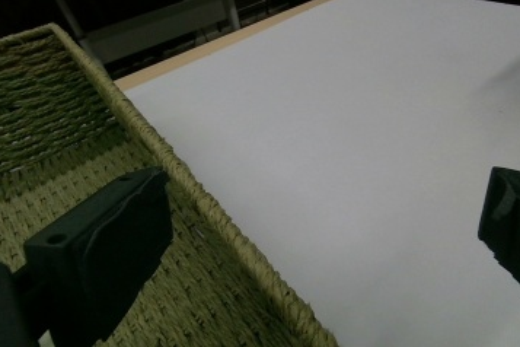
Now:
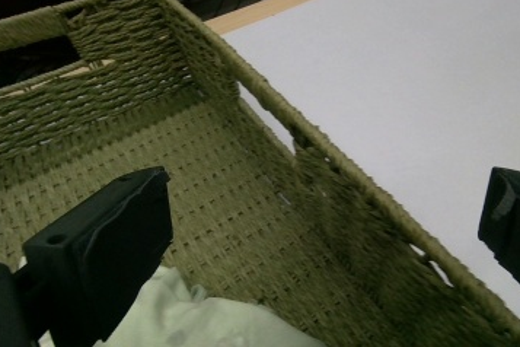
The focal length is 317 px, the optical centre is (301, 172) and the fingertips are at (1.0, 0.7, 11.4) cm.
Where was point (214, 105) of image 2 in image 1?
[137, 144]
